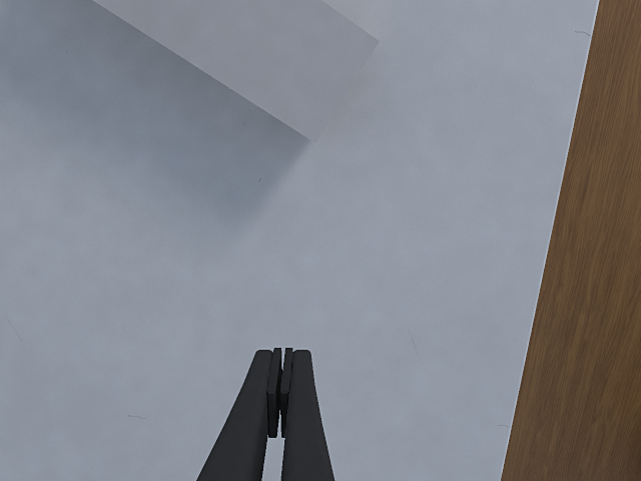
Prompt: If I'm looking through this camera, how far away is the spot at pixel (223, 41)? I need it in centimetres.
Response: Roughly 16.7cm.

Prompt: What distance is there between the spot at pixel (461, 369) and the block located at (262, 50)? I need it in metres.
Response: 0.177m or so.

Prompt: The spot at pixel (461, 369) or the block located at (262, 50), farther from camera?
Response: The spot at pixel (461, 369) is further.

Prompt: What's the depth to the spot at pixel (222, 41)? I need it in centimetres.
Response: I'd estimate 16.7cm.

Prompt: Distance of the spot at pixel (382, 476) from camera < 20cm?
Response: No.

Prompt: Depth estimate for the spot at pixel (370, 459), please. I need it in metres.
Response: Close to 0.254m.

